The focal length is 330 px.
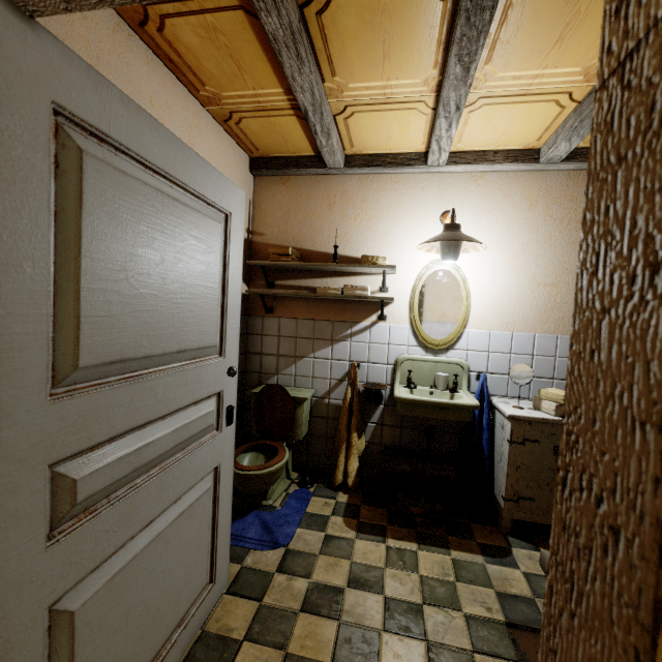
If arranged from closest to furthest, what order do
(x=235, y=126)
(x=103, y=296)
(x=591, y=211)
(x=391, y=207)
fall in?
(x=591, y=211) → (x=103, y=296) → (x=235, y=126) → (x=391, y=207)

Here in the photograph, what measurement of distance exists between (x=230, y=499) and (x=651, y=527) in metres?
1.80

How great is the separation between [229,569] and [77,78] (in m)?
2.32

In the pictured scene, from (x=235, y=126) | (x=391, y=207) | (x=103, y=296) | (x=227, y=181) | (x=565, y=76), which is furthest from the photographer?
(x=391, y=207)

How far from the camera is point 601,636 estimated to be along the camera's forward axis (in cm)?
41

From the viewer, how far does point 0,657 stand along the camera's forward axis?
2.37ft

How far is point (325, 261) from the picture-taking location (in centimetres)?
308

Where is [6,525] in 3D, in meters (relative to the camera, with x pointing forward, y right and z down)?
(0.72, -0.70, 0.42)

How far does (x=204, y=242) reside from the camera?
1366 millimetres

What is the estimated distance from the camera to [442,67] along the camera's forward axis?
183 cm

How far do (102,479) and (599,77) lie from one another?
1413mm

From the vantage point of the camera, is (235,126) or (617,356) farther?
(235,126)

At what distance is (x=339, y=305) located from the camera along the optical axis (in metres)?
3.07

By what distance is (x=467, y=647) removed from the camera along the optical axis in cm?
157

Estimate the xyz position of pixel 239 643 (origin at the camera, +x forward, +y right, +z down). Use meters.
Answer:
(1.52, -0.42, 1.44)

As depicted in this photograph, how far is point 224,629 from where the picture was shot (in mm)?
1583

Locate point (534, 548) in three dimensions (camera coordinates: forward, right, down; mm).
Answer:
(2283, 1402, 1502)

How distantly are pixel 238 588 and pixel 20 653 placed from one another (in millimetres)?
1268

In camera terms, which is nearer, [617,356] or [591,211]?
[617,356]

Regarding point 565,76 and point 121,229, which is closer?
point 121,229

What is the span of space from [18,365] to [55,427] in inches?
7.3

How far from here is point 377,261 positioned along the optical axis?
2713 mm

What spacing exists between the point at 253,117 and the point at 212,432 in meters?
2.21
